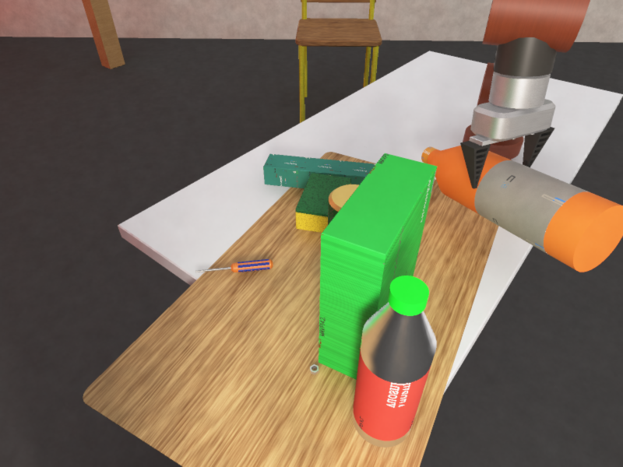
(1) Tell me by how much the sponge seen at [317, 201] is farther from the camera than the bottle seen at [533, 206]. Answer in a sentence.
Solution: The front-to-back separation from the bottle seen at [533, 206] back to the sponge seen at [317, 201] is 16.3 centimetres.
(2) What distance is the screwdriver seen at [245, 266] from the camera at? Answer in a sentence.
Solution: From the viewpoint of this photo, the screwdriver seen at [245, 266] is 62.4 centimetres away.
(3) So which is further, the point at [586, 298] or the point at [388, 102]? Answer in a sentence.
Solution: Of the two, the point at [586, 298] and the point at [388, 102], the farther is the point at [586, 298].
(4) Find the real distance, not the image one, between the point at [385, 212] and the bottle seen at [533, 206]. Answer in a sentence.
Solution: The actual distance between the point at [385, 212] and the bottle seen at [533, 206] is close to 23.8 centimetres.
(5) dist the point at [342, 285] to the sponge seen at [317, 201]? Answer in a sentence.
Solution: The real-world distance between the point at [342, 285] and the sponge seen at [317, 201] is approximately 30.0 centimetres.
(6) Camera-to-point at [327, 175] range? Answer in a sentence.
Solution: The point at [327, 175] sits 75.5 centimetres from the camera.
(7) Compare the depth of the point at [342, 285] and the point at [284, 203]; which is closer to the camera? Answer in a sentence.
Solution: Looking at the point at [342, 285] and the point at [284, 203], what sits nearer the lens is the point at [342, 285].
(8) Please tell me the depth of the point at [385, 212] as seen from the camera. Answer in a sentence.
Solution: The z-distance from the camera to the point at [385, 212] is 40.9 centimetres.
